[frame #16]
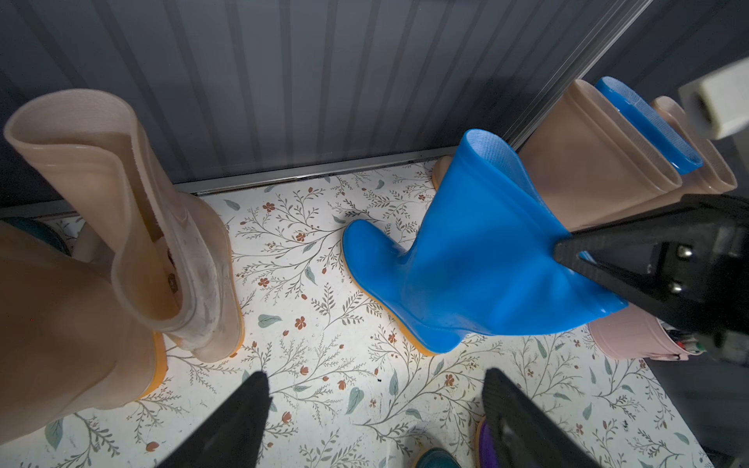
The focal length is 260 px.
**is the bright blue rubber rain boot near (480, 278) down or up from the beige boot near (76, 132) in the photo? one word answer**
Down.

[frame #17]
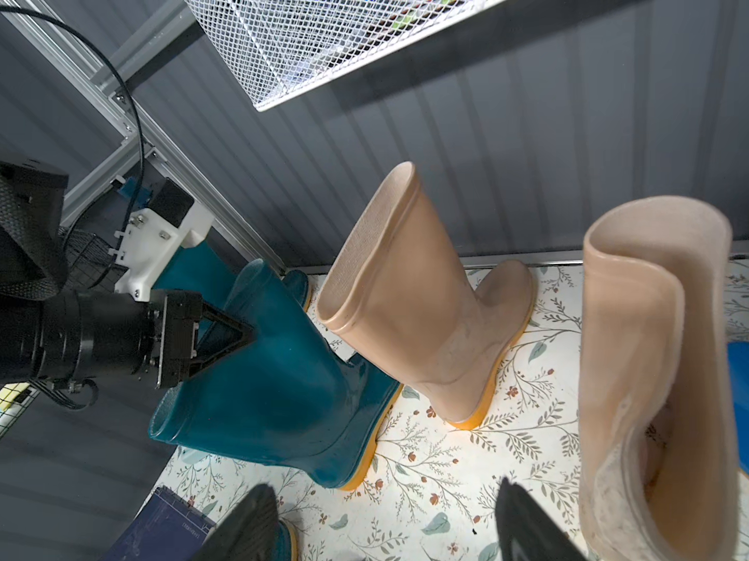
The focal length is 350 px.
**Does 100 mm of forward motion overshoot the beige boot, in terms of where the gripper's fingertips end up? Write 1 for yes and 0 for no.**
0

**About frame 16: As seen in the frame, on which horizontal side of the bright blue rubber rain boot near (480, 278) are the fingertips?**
Left.

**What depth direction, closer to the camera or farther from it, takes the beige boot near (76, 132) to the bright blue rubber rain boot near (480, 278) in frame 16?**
Farther.

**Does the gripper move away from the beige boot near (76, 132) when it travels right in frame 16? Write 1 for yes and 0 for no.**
1

